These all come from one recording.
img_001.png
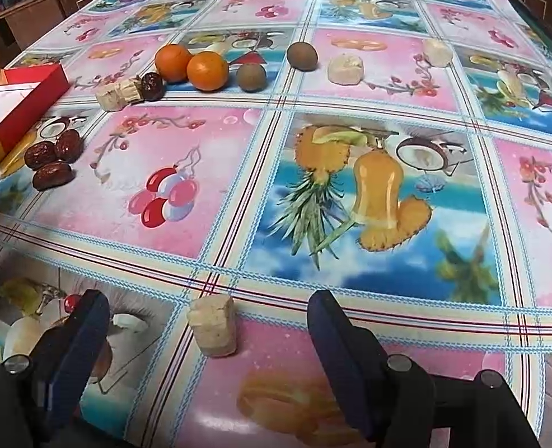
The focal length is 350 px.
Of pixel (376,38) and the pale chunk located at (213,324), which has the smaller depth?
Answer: the pale chunk located at (213,324)
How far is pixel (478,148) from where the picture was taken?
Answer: 7.7in
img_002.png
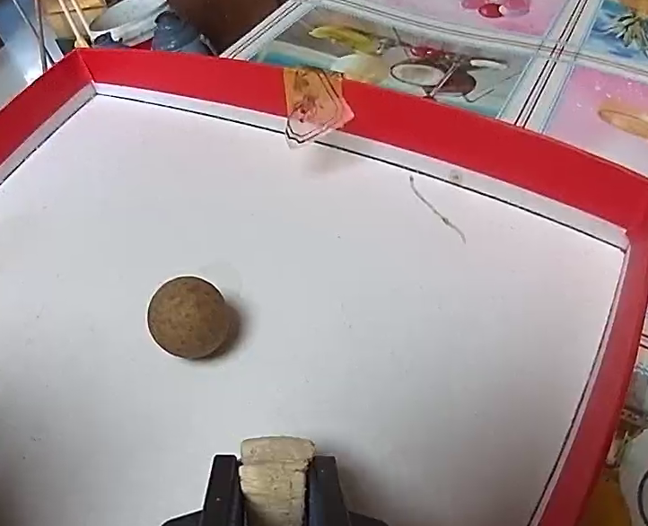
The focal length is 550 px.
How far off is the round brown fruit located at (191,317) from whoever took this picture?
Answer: 5.5in
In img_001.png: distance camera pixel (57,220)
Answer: 7.1in
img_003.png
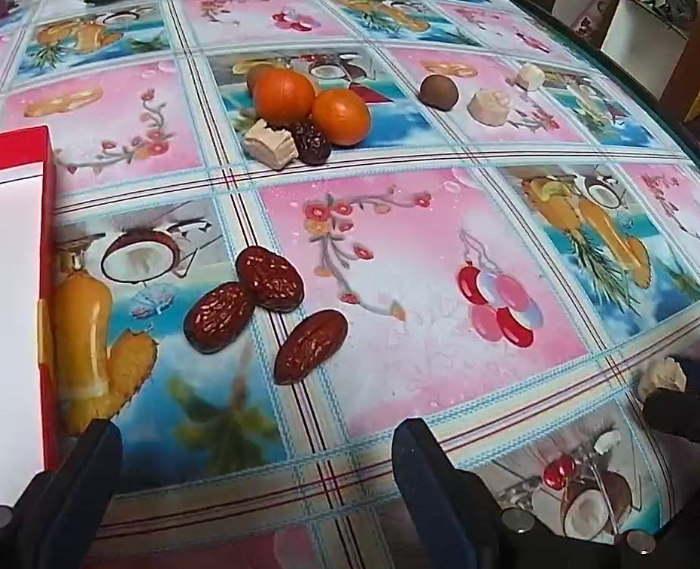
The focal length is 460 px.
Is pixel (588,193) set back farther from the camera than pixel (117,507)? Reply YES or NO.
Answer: YES
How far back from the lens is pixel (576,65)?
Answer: 17.7in
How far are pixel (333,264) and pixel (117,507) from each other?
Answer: 5.0in
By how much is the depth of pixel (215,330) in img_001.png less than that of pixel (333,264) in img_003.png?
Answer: 3.0in
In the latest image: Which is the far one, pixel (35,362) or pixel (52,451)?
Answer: pixel (35,362)
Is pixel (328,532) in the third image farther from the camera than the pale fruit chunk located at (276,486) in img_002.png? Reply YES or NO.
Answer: YES
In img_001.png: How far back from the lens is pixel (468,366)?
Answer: 4.7in
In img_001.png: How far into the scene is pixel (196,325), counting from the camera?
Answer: 4.6in
